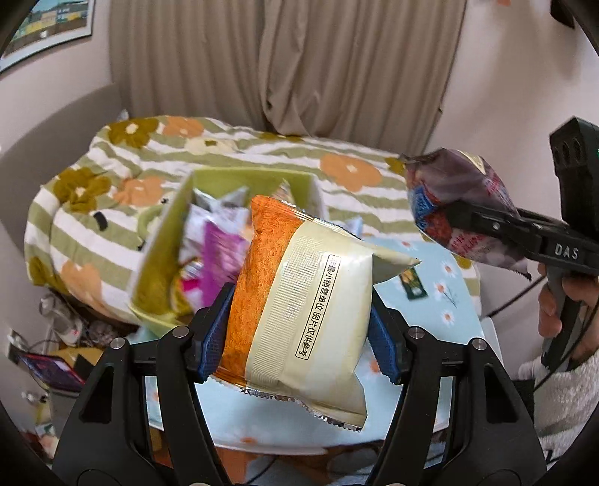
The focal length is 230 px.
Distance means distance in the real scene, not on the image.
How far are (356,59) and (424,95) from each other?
20.04 inches

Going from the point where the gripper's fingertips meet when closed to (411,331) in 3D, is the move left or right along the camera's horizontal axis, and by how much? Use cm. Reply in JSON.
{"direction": "right", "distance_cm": 4.3}

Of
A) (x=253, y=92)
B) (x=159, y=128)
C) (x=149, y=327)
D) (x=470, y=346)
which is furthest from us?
(x=253, y=92)

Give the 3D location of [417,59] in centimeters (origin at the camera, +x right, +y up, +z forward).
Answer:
(74.5, 106.5, 100.3)

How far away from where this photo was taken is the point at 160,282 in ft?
1.017

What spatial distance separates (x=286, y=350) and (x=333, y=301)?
0.028 metres

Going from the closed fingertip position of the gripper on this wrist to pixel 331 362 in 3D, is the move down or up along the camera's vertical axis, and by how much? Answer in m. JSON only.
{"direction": "down", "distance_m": 0.019}

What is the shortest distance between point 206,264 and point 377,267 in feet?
0.786

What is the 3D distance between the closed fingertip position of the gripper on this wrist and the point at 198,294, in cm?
21.4

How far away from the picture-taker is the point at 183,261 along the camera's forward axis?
0.345m

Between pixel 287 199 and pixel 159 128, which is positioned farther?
pixel 159 128

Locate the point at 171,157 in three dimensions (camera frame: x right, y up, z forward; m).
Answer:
(-0.623, 0.356, 0.970)

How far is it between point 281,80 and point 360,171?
2.129 ft

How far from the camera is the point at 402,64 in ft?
3.469

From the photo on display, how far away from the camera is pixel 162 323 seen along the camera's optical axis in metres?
0.218

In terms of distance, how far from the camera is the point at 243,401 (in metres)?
0.265

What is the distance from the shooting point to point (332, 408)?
7.9cm

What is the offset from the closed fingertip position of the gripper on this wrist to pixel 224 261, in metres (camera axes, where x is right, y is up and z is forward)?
(-0.090, -0.003, 0.138)

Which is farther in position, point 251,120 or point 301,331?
point 251,120

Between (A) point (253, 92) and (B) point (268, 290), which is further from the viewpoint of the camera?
(A) point (253, 92)

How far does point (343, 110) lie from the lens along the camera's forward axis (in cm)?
132.6

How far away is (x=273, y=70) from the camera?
1.042 m

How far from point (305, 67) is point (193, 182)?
42.13 inches

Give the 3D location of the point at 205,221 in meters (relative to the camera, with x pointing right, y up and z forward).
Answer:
(-0.148, 0.013, 0.347)

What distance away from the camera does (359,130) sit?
4.696ft

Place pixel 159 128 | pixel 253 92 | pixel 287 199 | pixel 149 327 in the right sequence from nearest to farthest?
1. pixel 149 327
2. pixel 287 199
3. pixel 159 128
4. pixel 253 92
